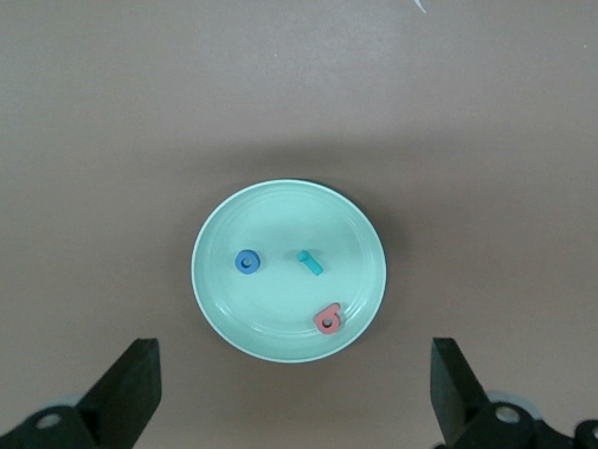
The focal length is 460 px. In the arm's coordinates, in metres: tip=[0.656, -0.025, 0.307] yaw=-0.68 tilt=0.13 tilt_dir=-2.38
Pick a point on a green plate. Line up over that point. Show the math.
Green plate: pixel (285, 325)
Where the gripper would land: (320, 169)
Error right in the picture ≈ -0.041 m
Error up in the picture ≈ -0.169 m
Picture right, in the arm's axes = (cos(yaw), sin(yaw)) = (cos(-0.68), sin(-0.68)) = (0.778, -0.629)
Picture up, in the arm's axes = (-sin(yaw), cos(yaw)) = (0.629, 0.778)
Move = error right × picture right + error up × picture up = -0.041 × (0.778, -0.629) + (-0.169) × (0.629, 0.778) = (-0.138, -0.106) m
New position = tip + move = (0.656, -0.025) + (-0.138, -0.106) = (0.518, -0.131) m
Distance to move = √((-0.138)² + (-0.106)²) = 0.174 m
Lined up before moving (within 0.02 m)? 0.174 ≥ 0.02, so no
